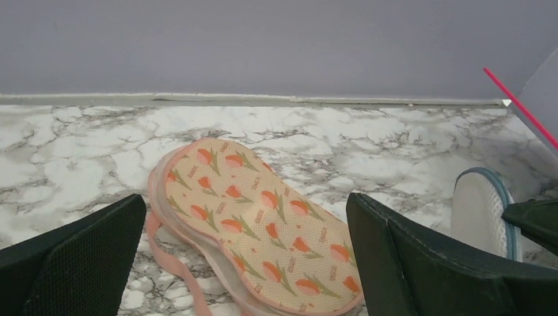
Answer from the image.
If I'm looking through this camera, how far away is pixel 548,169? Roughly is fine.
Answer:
0.70 m
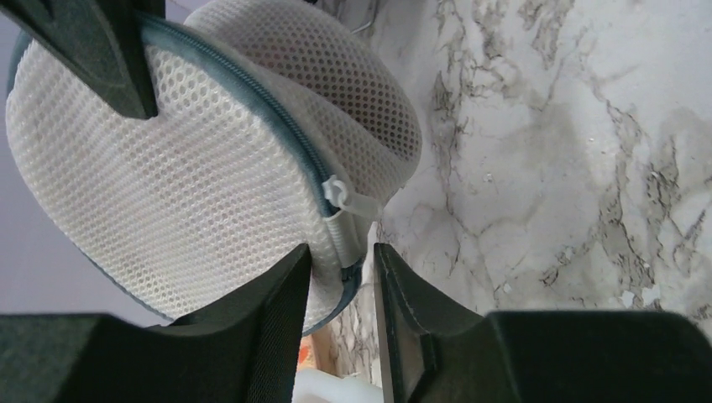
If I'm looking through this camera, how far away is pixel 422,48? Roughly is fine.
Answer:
0.36 m
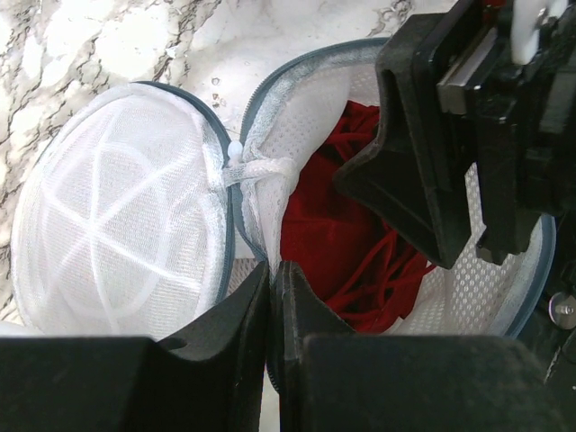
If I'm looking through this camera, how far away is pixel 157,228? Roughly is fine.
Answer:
0.17 m
